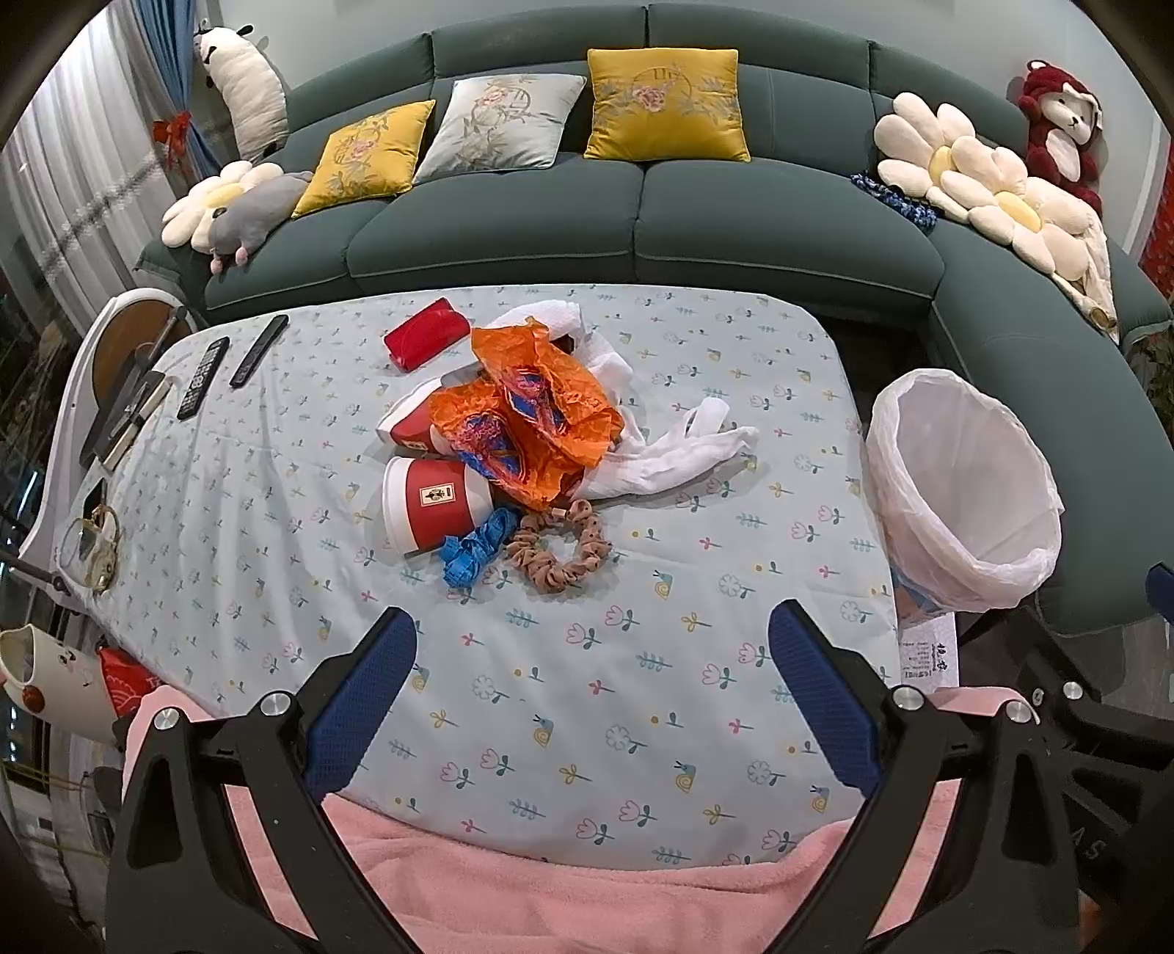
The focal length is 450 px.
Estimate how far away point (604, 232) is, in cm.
81.7
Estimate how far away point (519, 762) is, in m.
0.25
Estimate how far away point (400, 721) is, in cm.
26.7
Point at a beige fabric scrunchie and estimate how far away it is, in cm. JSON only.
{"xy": [548, 574], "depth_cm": 31.2}
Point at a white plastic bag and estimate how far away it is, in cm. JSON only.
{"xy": [968, 501], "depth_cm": 42.2}
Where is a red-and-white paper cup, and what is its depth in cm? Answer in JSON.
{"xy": [434, 501], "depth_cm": 33.0}
